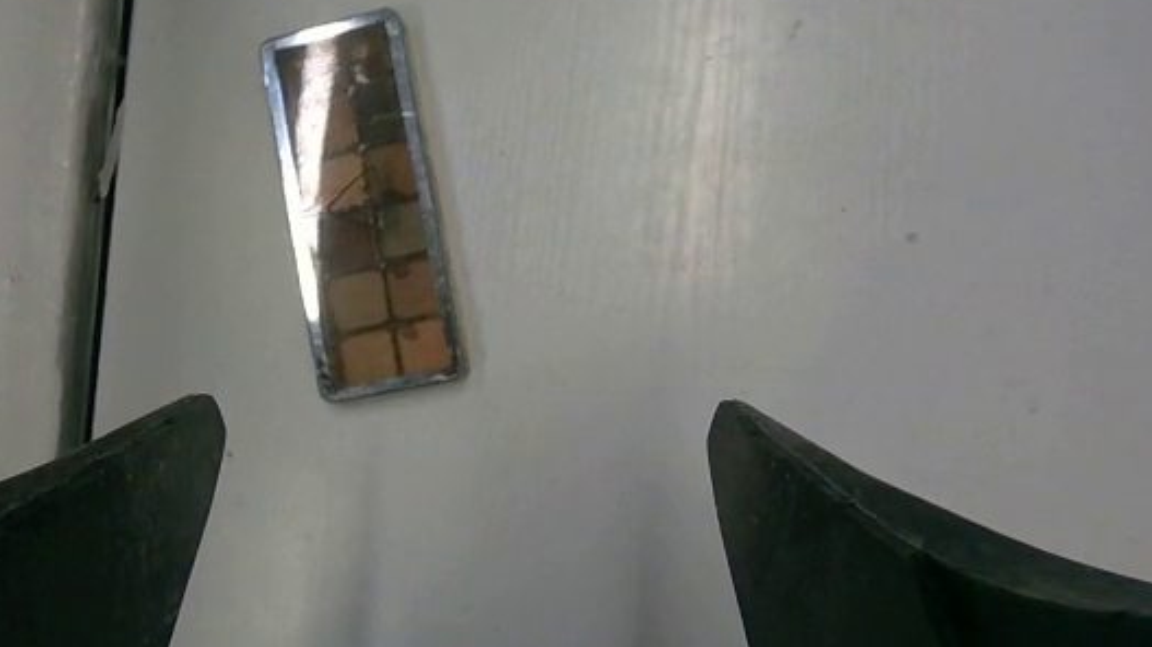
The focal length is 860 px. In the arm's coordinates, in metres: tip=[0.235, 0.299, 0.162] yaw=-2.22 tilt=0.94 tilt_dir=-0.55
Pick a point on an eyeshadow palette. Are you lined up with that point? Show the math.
Eyeshadow palette: at (355, 173)
Where the gripper would land if it went straight down: (537, 391)
Error right in the image ~ -0.063 m
Error up in the image ~ 0.075 m
Image right, in the arm's axes = (cos(yaw), sin(yaw)) = (cos(-2.22), sin(-2.22)) = (-0.605, -0.797)
Image up, in the arm's axes = (-sin(yaw), cos(yaw)) = (0.797, -0.605)
Move = error right * image right + error up * image up = -0.063 * (-0.605, -0.797) + 0.075 * (0.797, -0.605) = (0.098, 0.005) m
Target = tip + move = (0.235, 0.299) + (0.098, 0.005) = (0.333, 0.304) m
Distance to move = sqrt(0.098**2 + 0.005**2) = 0.098 m
Lined up (within 0.02 m)? 0.098 >= 0.02, so no
